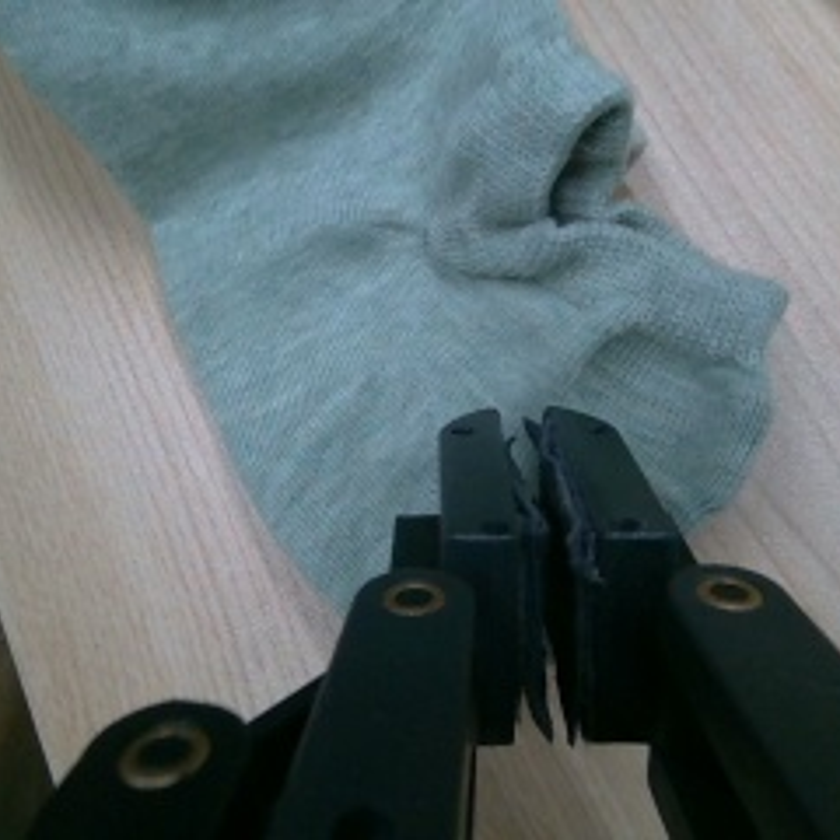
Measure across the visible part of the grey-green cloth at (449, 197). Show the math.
True span: about 7.8 cm
Opposite edges: (184, 346), (627, 98)
Span in pixels = sqrt((627 - 184)^2 + (346 - 98)^2) = 508 px
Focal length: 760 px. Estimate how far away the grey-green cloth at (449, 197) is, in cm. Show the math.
Depth = focal length * true span / span in pixels = 760 * 7.8 / 508 = 11.7 cm
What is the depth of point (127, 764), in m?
0.051
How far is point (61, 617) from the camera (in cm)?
12.2
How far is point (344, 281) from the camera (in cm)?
11.9
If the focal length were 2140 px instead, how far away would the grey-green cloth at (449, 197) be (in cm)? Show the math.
Depth = focal length * true span / span in pixels = 2140 * 7.8 / 508 = 32.9 cm
